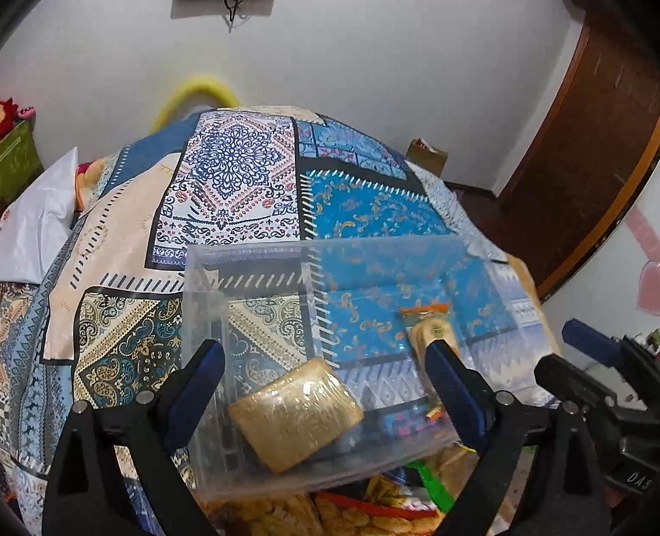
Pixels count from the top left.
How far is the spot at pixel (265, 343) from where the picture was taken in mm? around 212 millimetres
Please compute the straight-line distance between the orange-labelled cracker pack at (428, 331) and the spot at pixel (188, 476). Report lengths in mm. around 236 millimetres
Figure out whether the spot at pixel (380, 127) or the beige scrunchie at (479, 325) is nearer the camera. beige scrunchie not visible
